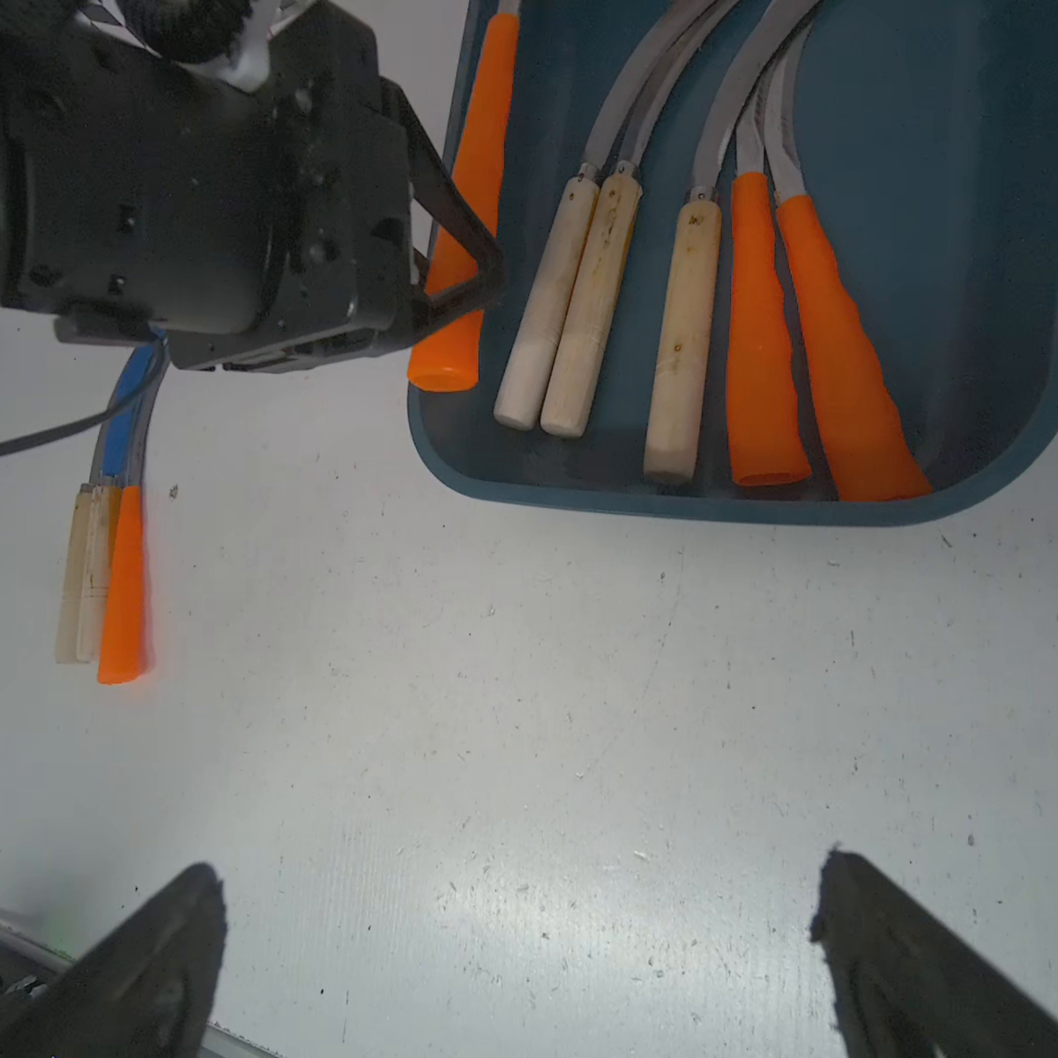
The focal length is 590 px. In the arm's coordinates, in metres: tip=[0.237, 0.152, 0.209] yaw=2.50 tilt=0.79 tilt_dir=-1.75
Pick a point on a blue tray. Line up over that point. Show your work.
Blue tray: at (949, 115)
Spot straight below the gripper: (654, 755)
Offset right in the picture ≈ 0.141 m
Offset up in the picture ≈ 0.254 m
Picture right, in the arm's axes = (cos(yaw), sin(yaw)) = (cos(2.50), sin(2.50)) = (-0.801, 0.598)
Picture up, in the arm's axes = (-sin(yaw), cos(yaw)) = (-0.598, -0.801)
Move = offset right × picture right + offset up × picture up = 0.141 × (-0.801, 0.598) + 0.254 × (-0.598, -0.801) = (-0.265, -0.119) m
New position = tip + move = (0.237, 0.152) + (-0.265, -0.119) = (-0.028, 0.033) m
Length of the move = √((-0.265)² + (-0.119)²) = 0.290 m
Lined up to begin with (within 0.02 m)? 0.290 ≥ 0.02, so no
